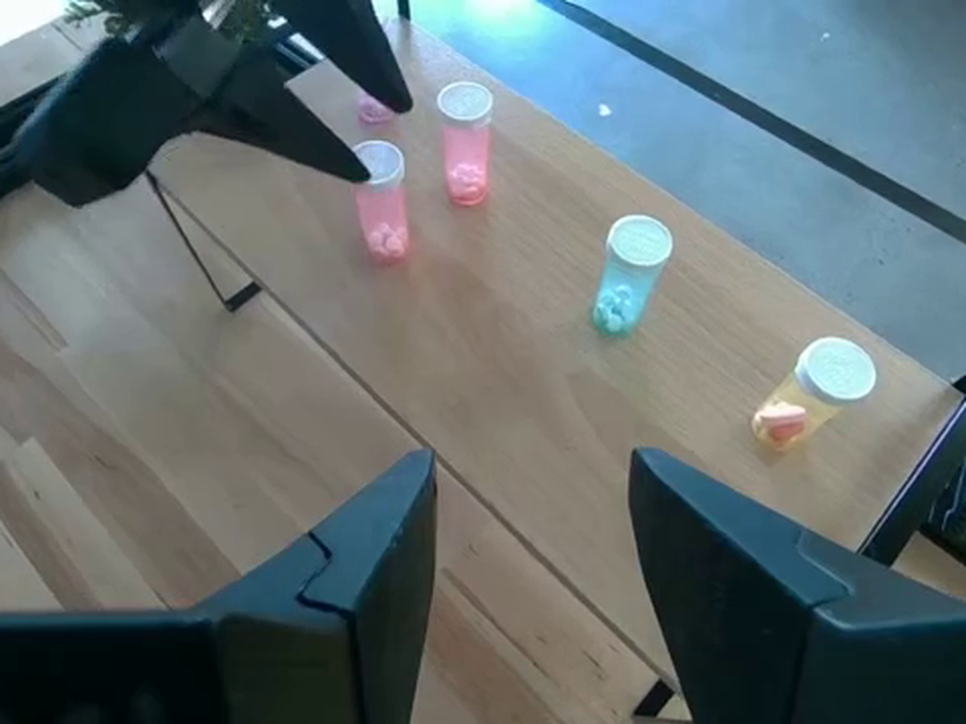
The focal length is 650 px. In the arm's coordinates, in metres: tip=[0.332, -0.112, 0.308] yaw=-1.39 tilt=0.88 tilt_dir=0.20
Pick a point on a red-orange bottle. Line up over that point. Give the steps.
Red-orange bottle: pixel (812, 393)
Where the gripper would land: (518, 664)
Offset right in the image ≈ 0.111 m
Offset up in the image ≈ 0.075 m
Image right, in the arm's axes = (cos(yaw), sin(yaw)) = (cos(-1.39), sin(-1.39)) = (0.180, -0.984)
Image up, in the arm's axes = (-sin(yaw), cos(yaw)) = (0.984, 0.180)
Move = offset right × image right + offset up × image up = 0.111 × (0.180, -0.984) + 0.075 × (0.984, 0.180) = (0.094, -0.096) m
Goal = tip + move = (0.332, -0.112) + (0.094, -0.096) = (0.426, -0.208) m
Distance to move = √(0.094² + (-0.096)²) = 0.134 m
Already lined up (within 0.02 m)? 0.134 ≥ 0.02, so no
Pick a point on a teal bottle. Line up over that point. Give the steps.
Teal bottle: pixel (630, 272)
Where the gripper would land: (518, 664)
Offset right in the image ≈ 0.049 m
Offset up in the image ≈ 0.133 m
Image right, in the arm's axes = (cos(yaw), sin(yaw)) = (cos(-1.39), sin(-1.39)) = (0.180, -0.984)
Image up, in the arm's axes = (-sin(yaw), cos(yaw)) = (0.984, 0.180)
Move = offset right × image right + offset up × image up = 0.049 × (0.180, -0.984) + 0.133 × (0.984, 0.180) = (0.140, -0.024) m
Goal = tip + move = (0.332, -0.112) + (0.140, -0.024) = (0.472, -0.136) m
Distance to move = √(0.140² + (-0.024)²) = 0.142 m
Already lined up (within 0.02 m)? 0.142 ≥ 0.02, so no
